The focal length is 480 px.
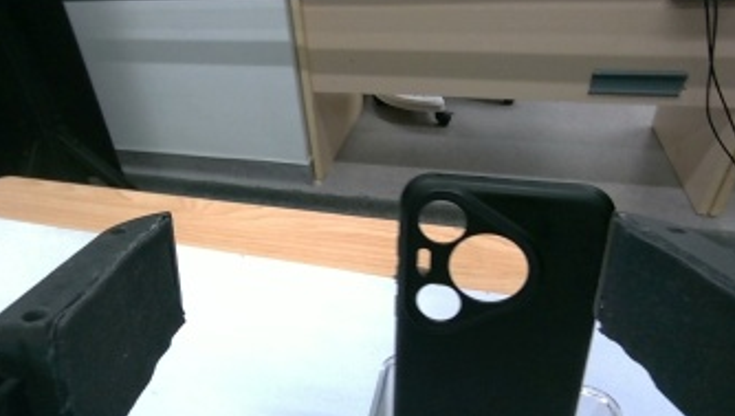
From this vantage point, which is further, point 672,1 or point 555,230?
point 672,1

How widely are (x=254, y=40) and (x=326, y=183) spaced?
0.519 meters

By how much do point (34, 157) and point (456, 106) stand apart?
1.579m

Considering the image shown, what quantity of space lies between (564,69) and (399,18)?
17.79 inches

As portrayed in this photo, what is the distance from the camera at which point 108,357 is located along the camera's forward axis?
0.068m

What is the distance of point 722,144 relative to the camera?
4.174ft

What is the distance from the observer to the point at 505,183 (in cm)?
17.4

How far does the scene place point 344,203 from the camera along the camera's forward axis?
5.074 feet

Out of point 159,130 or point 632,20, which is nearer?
point 632,20

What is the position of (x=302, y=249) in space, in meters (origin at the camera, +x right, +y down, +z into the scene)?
(-0.059, 0.038, 0.430)

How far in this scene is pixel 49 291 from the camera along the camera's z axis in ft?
0.207

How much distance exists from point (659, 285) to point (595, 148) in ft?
6.046

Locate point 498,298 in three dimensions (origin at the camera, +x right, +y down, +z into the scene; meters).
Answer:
(0.094, 0.065, 0.350)

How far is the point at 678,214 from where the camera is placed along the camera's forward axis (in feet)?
4.638

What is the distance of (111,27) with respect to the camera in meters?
1.490

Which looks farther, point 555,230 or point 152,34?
point 152,34

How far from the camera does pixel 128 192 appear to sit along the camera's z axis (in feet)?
1.737

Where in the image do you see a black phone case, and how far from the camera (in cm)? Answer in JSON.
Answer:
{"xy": [498, 324], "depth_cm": 19.0}
